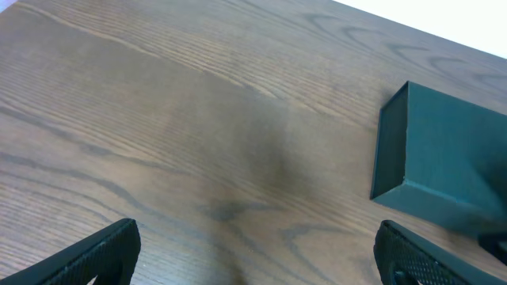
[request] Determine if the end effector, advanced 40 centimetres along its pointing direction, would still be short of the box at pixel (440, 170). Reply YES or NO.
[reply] NO
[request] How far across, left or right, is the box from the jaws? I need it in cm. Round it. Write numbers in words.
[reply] twenty-four centimetres to the right
